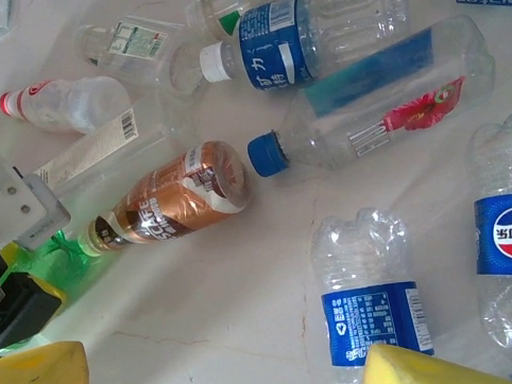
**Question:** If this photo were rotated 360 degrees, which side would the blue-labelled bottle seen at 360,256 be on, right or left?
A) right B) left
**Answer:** A

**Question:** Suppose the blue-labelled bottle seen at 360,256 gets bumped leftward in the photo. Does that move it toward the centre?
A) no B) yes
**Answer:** B

